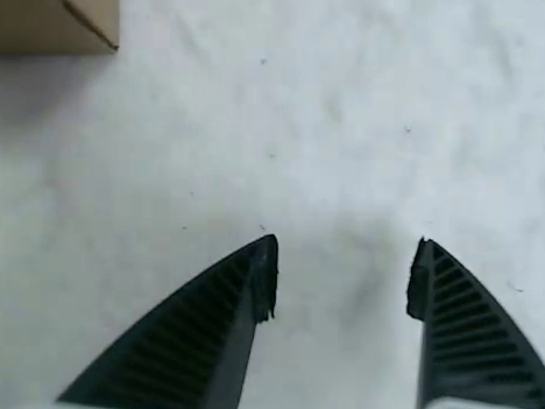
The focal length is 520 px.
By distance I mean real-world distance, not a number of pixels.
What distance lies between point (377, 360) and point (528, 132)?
0.076 meters

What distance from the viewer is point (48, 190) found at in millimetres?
157

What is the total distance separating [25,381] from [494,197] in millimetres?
141

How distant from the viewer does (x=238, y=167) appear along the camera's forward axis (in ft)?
0.493

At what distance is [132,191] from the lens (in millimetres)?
154

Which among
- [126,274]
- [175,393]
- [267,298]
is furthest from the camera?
[126,274]

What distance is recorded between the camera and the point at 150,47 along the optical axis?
155mm

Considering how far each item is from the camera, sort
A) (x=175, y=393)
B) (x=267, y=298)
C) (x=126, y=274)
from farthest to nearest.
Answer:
(x=126, y=274) → (x=267, y=298) → (x=175, y=393)

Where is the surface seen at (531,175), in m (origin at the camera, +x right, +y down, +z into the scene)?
(0.072, -0.008, 0.142)

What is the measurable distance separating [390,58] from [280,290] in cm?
7.3

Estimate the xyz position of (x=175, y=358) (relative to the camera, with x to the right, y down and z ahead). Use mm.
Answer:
(-17, 26, 92)

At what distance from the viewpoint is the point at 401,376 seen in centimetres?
14.2

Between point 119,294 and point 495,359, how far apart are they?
0.103 m

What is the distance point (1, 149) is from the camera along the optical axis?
6.27 inches

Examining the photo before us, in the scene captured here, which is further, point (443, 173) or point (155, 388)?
point (443, 173)

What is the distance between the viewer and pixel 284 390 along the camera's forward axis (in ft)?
0.476

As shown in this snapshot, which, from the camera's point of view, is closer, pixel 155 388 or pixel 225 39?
pixel 155 388

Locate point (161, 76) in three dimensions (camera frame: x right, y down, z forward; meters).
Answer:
(-0.032, -0.037, 0.154)

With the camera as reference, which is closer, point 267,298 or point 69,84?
point 267,298

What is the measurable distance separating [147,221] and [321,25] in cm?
7.5

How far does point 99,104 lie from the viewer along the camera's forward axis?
156mm

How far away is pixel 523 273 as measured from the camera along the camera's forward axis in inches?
5.52
